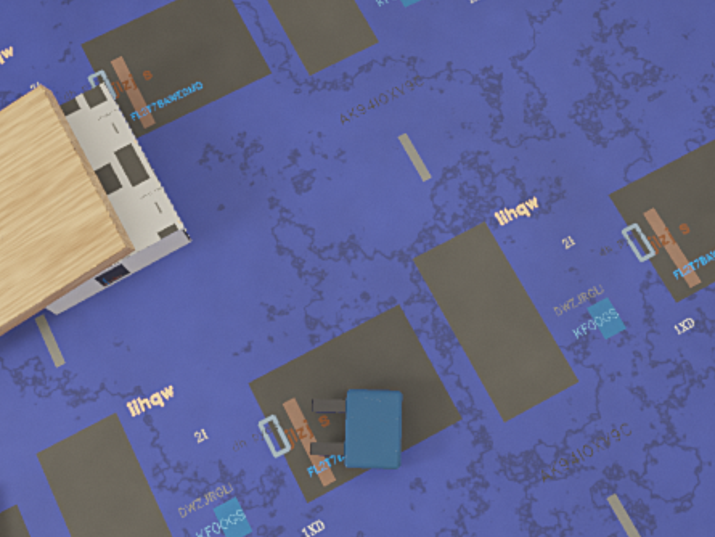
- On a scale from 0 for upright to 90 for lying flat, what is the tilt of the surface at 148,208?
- Approximately 90°
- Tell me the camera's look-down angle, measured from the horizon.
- Approximately 76°
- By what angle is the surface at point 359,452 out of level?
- Approximately 1°
